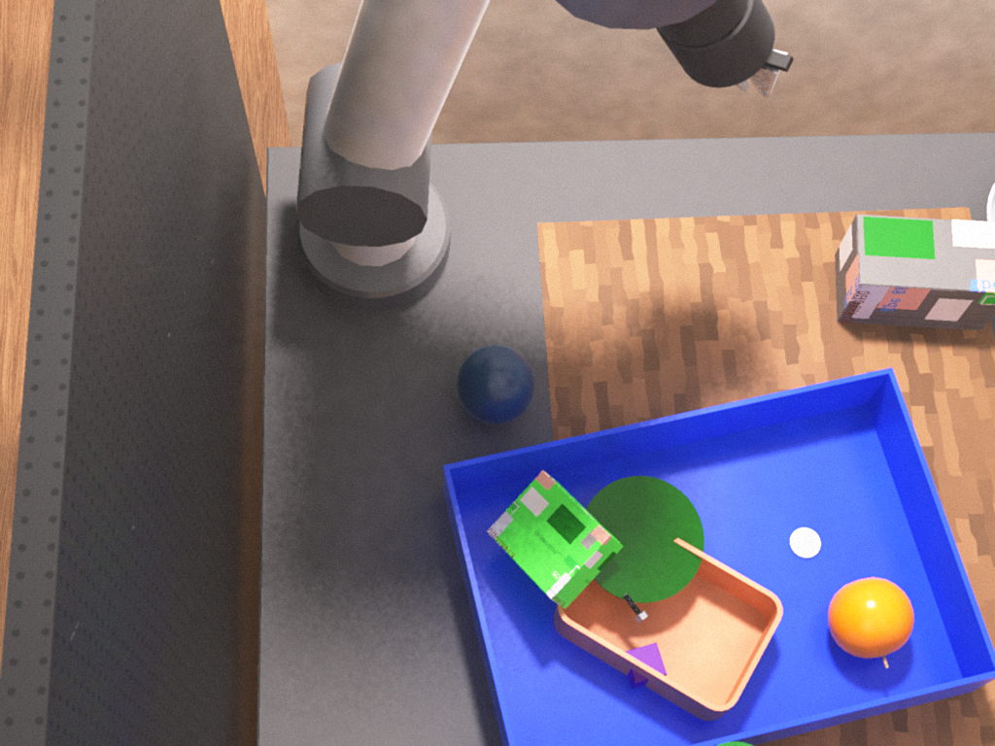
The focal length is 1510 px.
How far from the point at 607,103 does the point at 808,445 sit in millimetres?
580

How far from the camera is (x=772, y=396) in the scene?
123.6 centimetres

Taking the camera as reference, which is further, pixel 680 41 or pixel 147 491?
pixel 680 41

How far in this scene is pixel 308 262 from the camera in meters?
1.31

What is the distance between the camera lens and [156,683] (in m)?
0.85

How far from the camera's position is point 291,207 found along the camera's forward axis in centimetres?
137.2

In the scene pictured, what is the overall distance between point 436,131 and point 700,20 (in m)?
0.84

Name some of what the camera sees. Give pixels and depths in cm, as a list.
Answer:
- bolt (635,609): 118.9 cm
- coin (805,542): 126.3 cm

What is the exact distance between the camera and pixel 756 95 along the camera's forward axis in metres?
1.72

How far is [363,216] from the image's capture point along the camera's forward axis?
1.19 meters

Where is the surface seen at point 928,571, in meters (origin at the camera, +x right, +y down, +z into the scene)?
(0.357, 0.165, 1.252)

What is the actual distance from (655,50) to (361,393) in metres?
0.56

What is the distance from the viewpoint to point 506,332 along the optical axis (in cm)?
133.2

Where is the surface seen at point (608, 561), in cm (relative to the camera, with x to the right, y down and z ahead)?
(8.7, 14.7, 118.0)

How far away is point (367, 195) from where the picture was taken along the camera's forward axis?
1.16m

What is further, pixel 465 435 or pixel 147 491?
pixel 465 435

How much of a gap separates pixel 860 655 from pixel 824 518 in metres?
0.13

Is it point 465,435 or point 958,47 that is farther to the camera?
point 958,47
